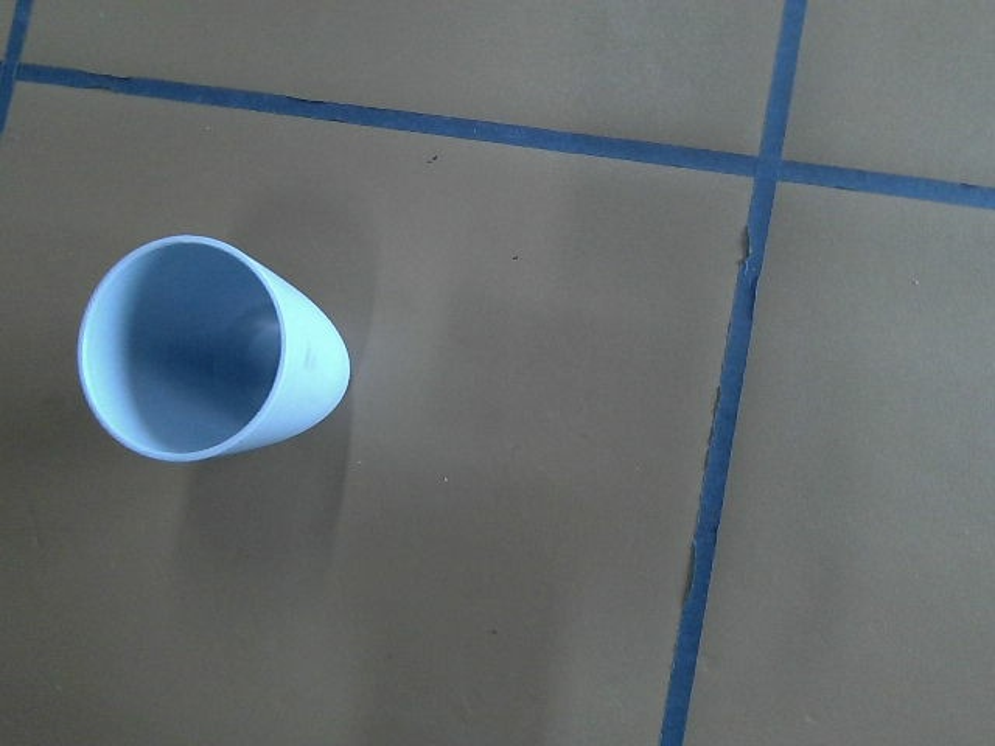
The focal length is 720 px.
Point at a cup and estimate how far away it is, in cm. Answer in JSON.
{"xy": [201, 352], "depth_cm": 32.9}
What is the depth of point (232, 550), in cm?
35.1
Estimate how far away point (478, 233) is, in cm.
35.0
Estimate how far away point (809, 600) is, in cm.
31.9
